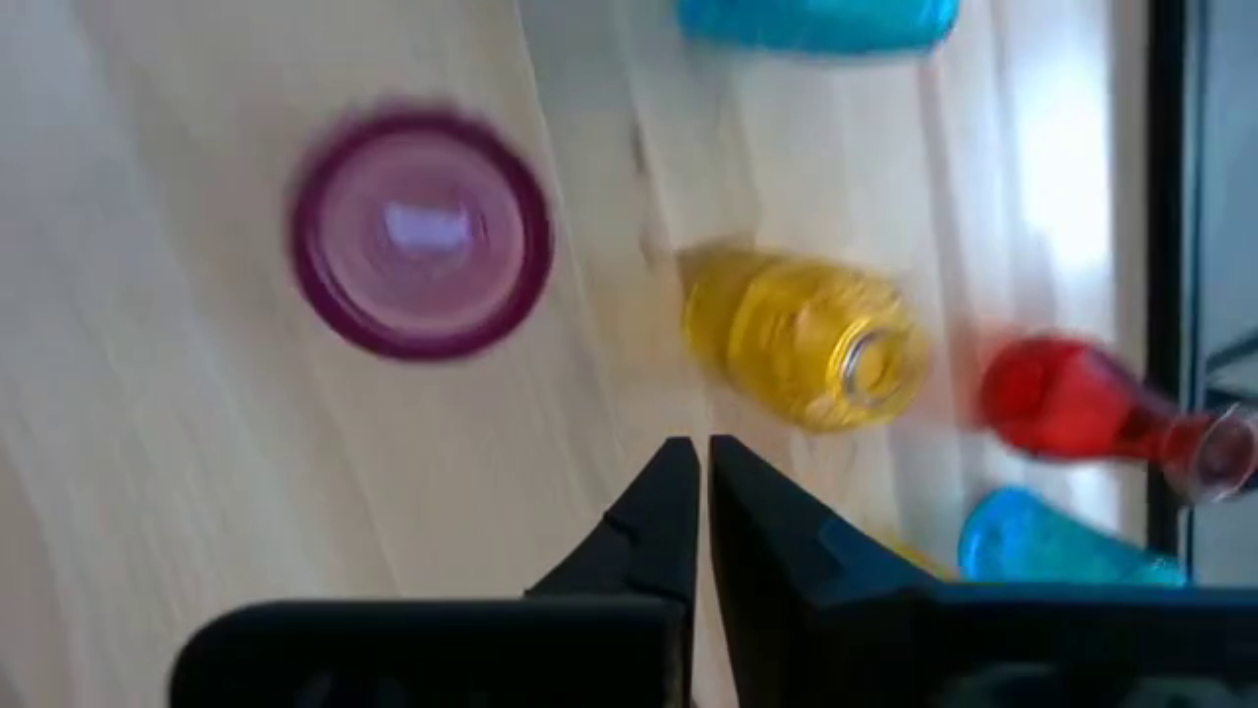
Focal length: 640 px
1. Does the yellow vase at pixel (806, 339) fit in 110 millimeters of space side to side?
Yes
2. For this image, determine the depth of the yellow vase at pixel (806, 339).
206 millimeters
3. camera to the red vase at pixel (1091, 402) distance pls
301 millimeters
